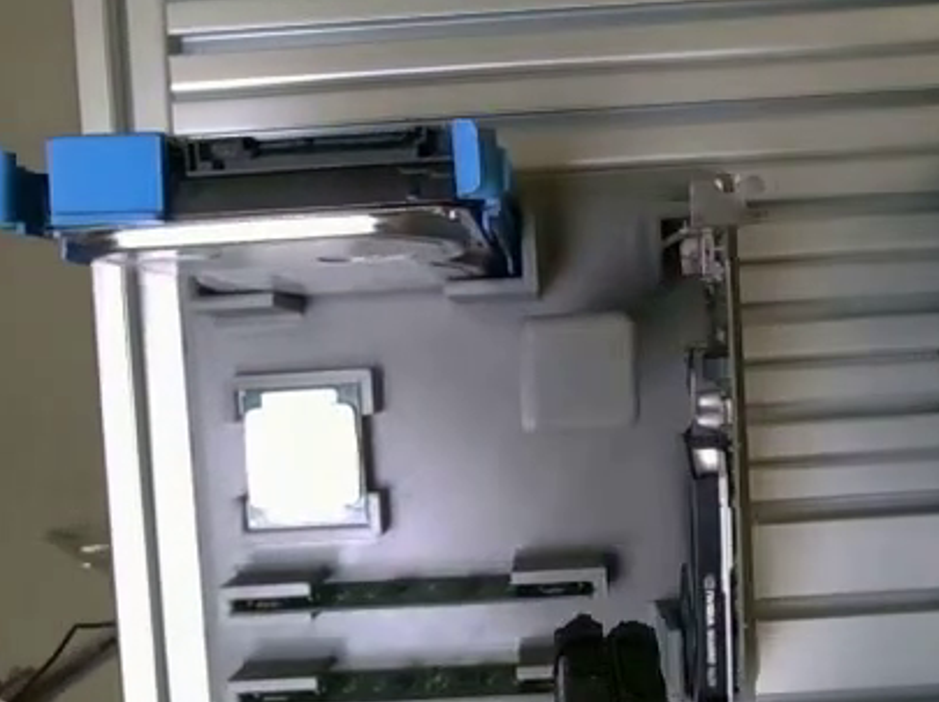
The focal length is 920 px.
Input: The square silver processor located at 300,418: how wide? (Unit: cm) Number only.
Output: 4.5
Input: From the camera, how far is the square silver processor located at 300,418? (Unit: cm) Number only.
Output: 34.5
